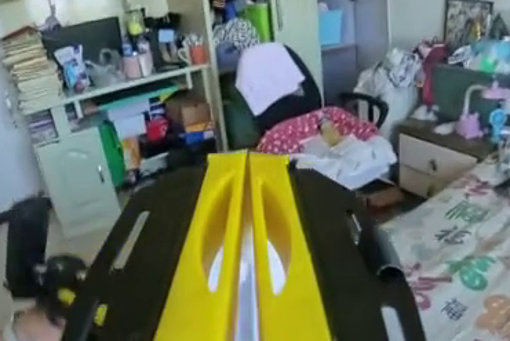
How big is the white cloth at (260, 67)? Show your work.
Actual span: about 28.1 cm
Edge pixels: (249, 49), (281, 99)
Apparent span = sqrt((281 - 249)^2 + (99 - 49)^2) = 59 px
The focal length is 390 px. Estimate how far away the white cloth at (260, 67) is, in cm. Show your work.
Distance = focal length * actual span / apparent span = 390 * 28.1 / 59 = 185.7 cm
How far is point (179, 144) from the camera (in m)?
2.450
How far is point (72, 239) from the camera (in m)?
2.273
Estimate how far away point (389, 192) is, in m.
2.076
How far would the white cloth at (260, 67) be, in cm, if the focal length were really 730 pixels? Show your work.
Distance = focal length * actual span / apparent span = 730 * 28.1 / 59 = 347.7 cm
